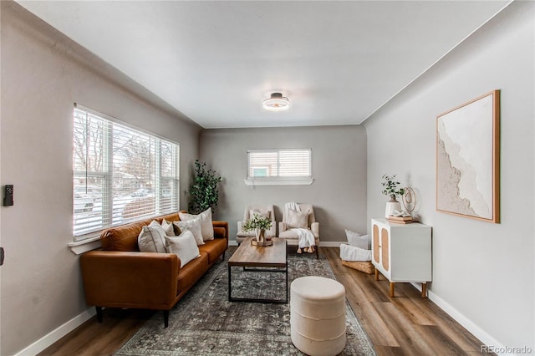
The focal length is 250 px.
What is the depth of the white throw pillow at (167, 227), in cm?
307.4
